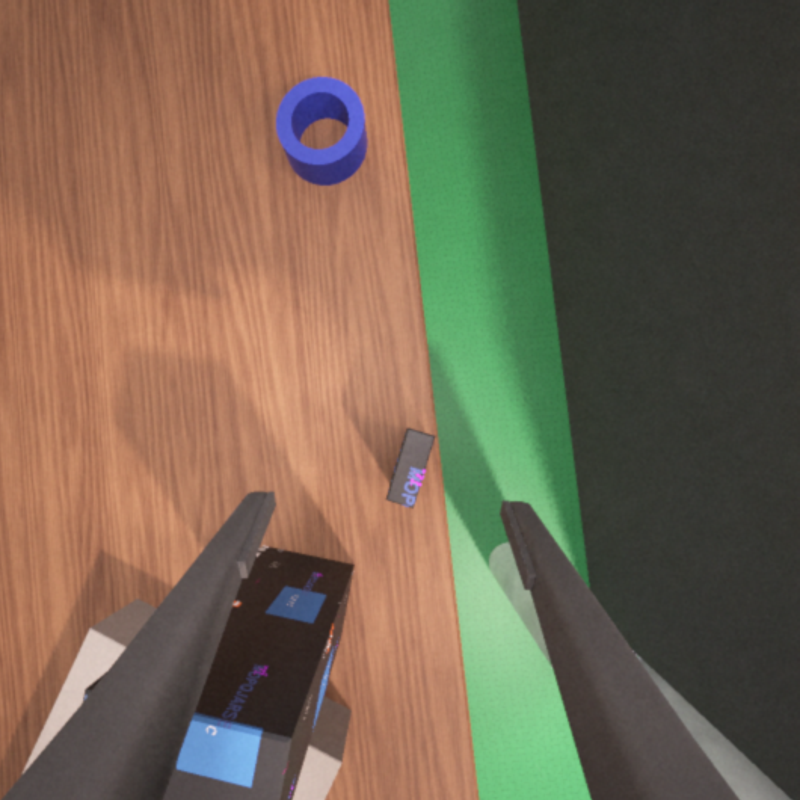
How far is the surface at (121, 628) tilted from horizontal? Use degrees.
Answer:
90 degrees
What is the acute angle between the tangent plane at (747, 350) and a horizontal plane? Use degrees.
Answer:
90 degrees
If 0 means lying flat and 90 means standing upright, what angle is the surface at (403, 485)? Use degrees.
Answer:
0 degrees
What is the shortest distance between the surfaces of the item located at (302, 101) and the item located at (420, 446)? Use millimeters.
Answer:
150 mm
